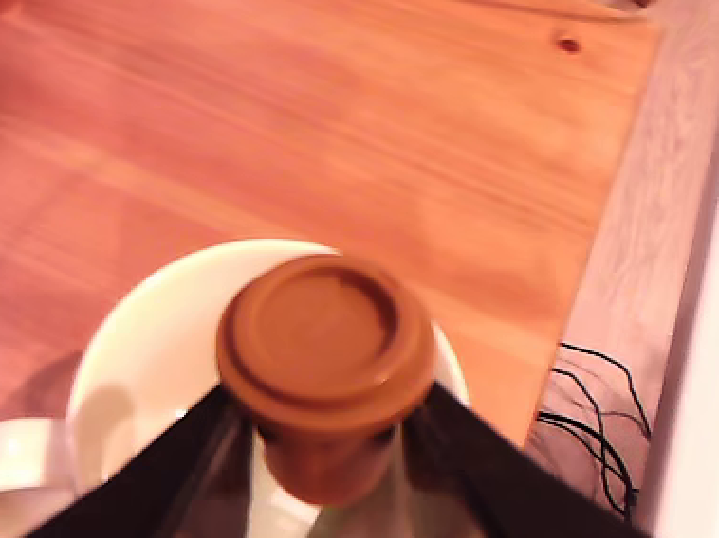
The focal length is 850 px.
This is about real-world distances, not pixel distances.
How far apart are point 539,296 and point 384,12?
144 millimetres

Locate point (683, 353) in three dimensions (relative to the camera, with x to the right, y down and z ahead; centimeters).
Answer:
(10.2, 2.6, 28.4)

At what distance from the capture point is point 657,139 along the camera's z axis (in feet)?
4.316

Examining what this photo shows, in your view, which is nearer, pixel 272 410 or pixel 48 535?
pixel 48 535

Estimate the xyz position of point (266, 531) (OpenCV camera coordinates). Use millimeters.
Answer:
(-22, 62, 208)

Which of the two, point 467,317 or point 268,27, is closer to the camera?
point 467,317

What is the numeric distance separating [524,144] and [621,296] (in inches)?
34.74

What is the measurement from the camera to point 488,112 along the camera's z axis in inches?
13.19

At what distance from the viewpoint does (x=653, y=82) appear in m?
1.379

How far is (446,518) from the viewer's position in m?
0.100

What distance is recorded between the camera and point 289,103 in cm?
32.7

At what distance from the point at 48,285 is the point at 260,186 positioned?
0.265ft

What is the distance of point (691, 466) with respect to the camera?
0.848 feet

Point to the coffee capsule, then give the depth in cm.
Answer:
(323,379), 10.8 cm

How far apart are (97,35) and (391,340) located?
10.57 inches

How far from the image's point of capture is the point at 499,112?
336 mm

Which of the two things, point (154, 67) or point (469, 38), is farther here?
point (469, 38)

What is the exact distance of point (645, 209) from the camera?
1.243 metres
